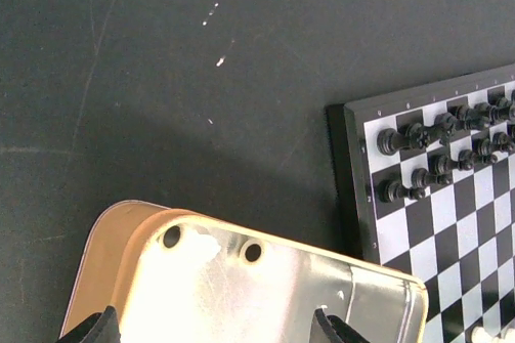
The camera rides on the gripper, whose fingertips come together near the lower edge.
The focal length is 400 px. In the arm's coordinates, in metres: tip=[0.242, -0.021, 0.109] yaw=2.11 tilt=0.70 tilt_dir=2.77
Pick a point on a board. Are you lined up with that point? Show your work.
Board: pixel (468, 239)
Where the gripper would land if lowered vertically: (139, 289)
Error right in the picture ≈ 0.300 m
Error up in the picture ≈ -0.009 m (measured in the arm's xy plane; from this camera angle, the point appears above the landing spot)
Picture right, in the arm's axes = (cos(yaw), sin(yaw)) = (cos(2.11), sin(2.11)) = (-0.513, 0.858)
Picture up, in the arm's axes = (-sin(yaw), cos(yaw)) = (-0.858, -0.513)
Move = error right × picture right + error up × picture up = 0.300 × (-0.513, 0.858) + (-0.009) × (-0.858, -0.513) = (-0.146, 0.262) m
Goal = tip + move = (0.242, -0.021) + (-0.146, 0.262) = (0.096, 0.241) m
Length of the move = √((-0.146)² + 0.262²) = 0.300 m
Lined up (within 0.02 m)? 0.300 ≥ 0.02, so no
